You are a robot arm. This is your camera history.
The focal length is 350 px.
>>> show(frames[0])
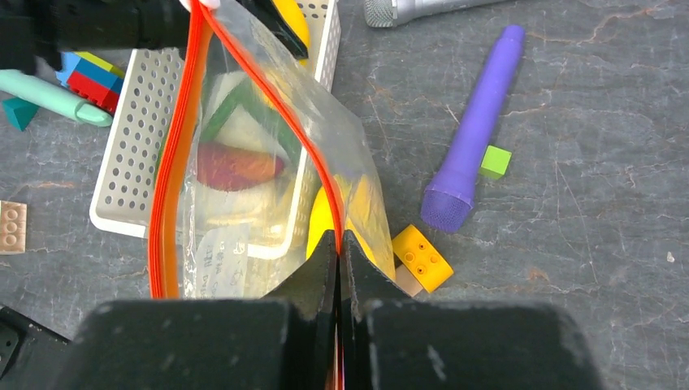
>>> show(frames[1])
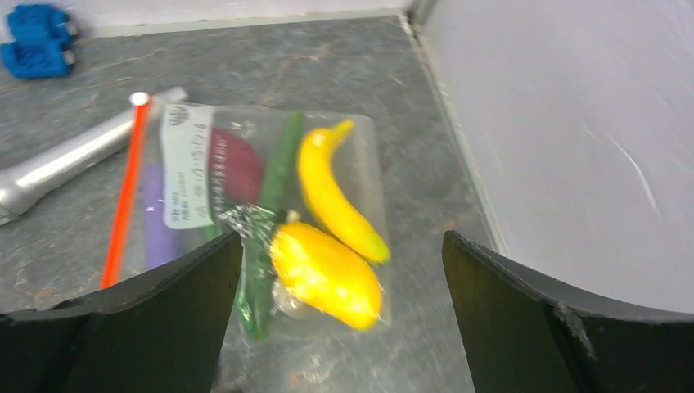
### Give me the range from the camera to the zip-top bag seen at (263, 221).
about 32.3 cm

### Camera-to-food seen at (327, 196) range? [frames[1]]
about 33.9 cm

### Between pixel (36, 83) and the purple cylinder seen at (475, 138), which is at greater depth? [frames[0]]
pixel (36, 83)

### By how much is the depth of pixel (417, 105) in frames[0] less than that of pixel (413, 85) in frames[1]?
8.8 cm

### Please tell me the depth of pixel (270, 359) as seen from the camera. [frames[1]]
about 34.8 cm

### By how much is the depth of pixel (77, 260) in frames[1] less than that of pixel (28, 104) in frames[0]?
11.8 cm

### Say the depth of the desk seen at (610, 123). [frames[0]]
about 36.6 cm

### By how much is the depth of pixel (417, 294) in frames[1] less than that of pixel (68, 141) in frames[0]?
6.6 cm

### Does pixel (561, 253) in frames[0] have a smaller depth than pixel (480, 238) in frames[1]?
yes

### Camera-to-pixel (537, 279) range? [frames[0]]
about 35.0 cm

